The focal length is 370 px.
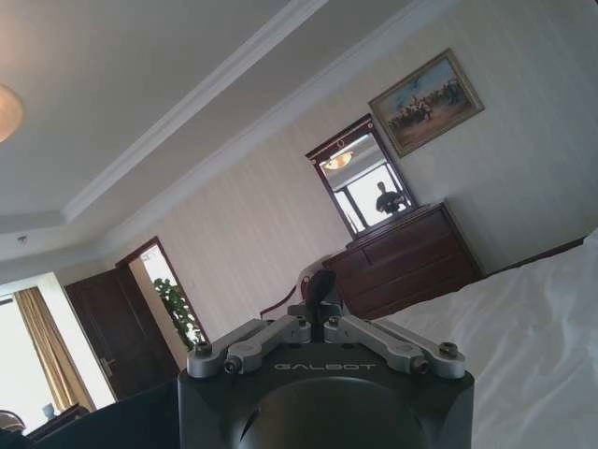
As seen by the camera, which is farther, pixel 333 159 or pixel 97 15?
pixel 333 159

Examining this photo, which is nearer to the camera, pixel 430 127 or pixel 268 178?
pixel 430 127

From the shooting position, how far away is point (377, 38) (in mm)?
3311

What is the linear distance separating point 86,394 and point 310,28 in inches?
184.22

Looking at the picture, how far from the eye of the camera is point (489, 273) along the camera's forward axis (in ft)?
10.629

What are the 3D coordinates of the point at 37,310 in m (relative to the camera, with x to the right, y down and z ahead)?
(-3.156, 1.005, 4.442)

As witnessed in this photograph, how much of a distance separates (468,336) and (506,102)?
2.699 metres

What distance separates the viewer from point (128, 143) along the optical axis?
3.235 metres

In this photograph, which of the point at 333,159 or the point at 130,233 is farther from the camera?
the point at 130,233

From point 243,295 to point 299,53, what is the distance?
106.53 inches

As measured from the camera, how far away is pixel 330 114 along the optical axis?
3.615 metres

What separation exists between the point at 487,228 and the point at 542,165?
665 millimetres

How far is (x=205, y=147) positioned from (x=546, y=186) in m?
3.167

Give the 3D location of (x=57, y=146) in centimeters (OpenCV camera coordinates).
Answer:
(-179.2, -61.7, 273.1)

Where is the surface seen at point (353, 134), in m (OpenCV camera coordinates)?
(0.560, -0.898, 3.494)

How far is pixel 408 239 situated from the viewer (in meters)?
3.012

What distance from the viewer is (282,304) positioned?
3963mm

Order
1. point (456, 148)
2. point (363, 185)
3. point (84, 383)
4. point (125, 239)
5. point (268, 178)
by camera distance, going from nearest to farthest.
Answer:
point (456, 148)
point (363, 185)
point (268, 178)
point (84, 383)
point (125, 239)

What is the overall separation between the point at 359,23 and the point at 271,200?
1898mm

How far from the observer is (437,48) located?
314.8 cm

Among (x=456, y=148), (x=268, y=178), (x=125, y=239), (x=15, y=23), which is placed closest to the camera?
(x=15, y=23)

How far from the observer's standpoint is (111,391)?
4.308 meters

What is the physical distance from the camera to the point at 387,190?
3473 millimetres
